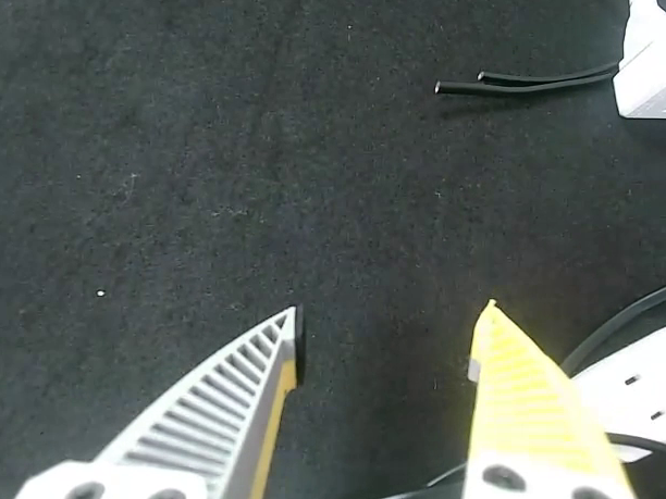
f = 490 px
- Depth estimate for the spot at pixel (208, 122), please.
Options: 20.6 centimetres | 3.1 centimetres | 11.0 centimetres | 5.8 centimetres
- 20.6 centimetres
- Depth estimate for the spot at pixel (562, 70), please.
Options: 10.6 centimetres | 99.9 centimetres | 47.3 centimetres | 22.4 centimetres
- 22.4 centimetres
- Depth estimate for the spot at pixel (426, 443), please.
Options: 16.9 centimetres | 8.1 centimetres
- 16.9 centimetres
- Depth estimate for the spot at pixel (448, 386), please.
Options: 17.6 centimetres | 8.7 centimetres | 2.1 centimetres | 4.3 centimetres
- 17.6 centimetres
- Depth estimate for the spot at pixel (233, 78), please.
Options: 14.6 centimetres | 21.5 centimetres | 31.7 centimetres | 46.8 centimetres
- 21.5 centimetres
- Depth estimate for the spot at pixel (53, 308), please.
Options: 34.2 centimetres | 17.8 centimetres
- 17.8 centimetres
